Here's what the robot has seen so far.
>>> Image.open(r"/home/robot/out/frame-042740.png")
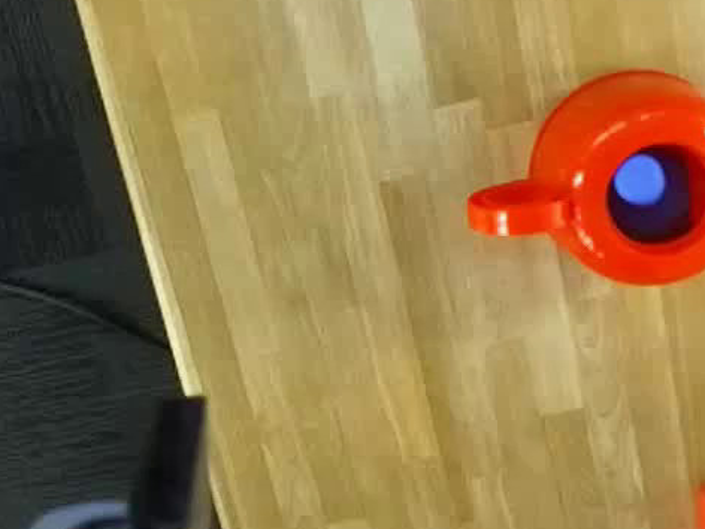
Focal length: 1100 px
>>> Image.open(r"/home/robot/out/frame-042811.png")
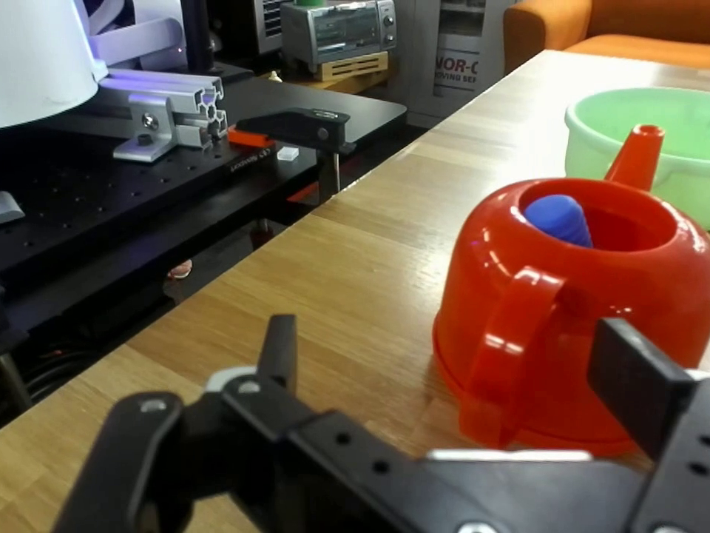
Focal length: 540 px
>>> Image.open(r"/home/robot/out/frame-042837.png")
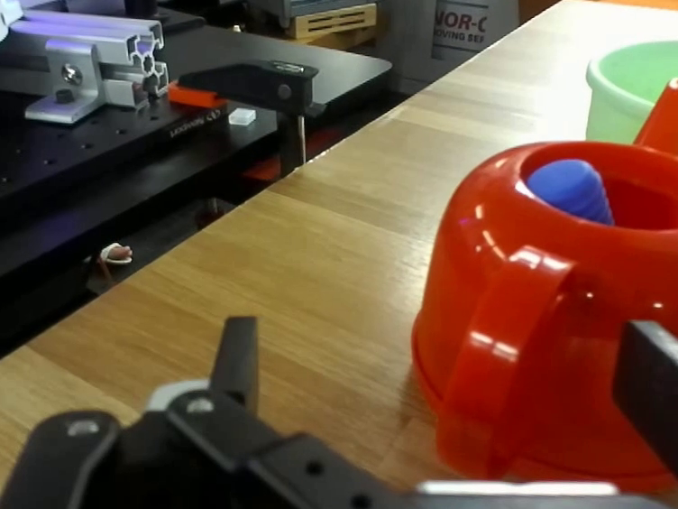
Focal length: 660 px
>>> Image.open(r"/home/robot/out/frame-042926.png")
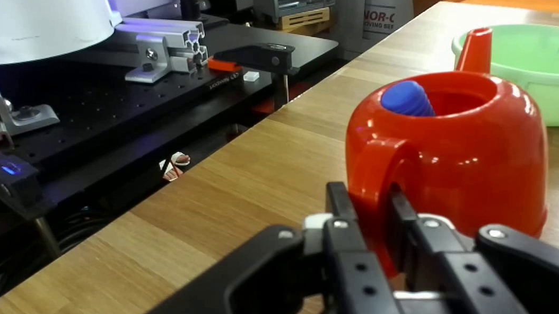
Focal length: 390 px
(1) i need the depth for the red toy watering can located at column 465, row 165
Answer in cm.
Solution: 16.2 cm
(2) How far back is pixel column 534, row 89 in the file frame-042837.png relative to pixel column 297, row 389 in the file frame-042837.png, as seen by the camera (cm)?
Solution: 28.2 cm
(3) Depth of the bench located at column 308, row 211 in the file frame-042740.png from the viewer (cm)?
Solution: 64.4 cm
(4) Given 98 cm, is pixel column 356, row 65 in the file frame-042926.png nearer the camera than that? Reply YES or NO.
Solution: YES
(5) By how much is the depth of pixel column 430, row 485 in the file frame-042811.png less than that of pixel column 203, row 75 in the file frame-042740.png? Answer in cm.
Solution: 54.6 cm
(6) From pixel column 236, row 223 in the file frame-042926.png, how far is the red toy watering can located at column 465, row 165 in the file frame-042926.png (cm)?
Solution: 15.2 cm
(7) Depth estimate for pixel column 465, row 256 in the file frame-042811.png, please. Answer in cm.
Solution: 21.3 cm
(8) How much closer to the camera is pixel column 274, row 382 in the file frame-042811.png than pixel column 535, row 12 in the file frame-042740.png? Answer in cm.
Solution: 49.3 cm
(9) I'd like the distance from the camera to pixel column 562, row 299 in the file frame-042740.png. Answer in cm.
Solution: 65.9 cm
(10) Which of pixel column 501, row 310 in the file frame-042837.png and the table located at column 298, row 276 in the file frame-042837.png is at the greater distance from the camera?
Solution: the table located at column 298, row 276 in the file frame-042837.png
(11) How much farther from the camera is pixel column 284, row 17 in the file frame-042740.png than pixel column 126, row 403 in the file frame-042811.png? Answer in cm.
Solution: 50.9 cm
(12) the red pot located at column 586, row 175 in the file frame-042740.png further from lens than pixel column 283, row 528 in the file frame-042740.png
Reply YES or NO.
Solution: NO
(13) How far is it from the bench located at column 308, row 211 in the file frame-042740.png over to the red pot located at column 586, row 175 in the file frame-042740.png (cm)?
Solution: 17.2 cm
